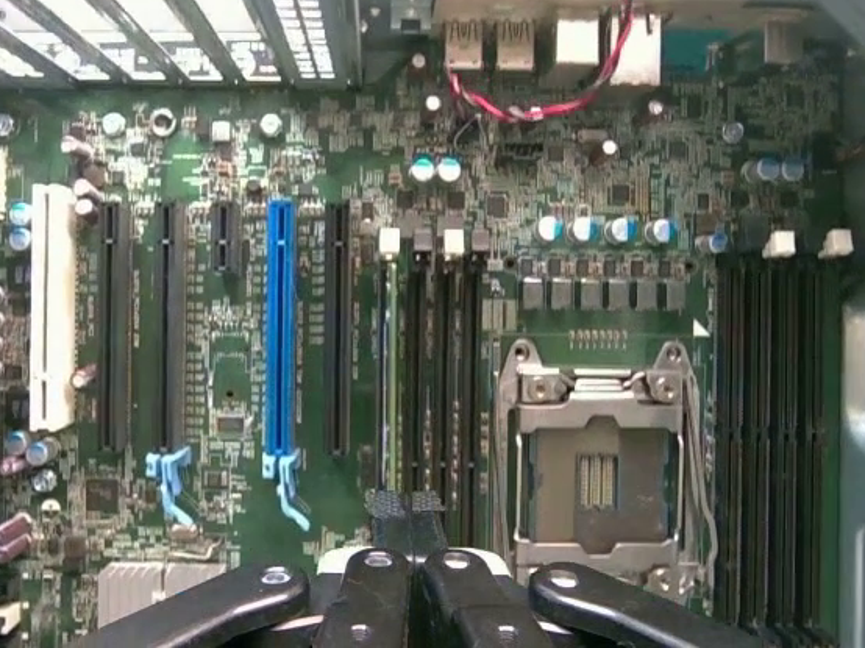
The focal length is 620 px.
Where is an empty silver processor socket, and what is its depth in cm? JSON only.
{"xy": [600, 469], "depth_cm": 22.4}
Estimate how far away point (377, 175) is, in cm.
22.8
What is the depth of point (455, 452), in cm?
22.5
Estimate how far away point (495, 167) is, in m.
0.23
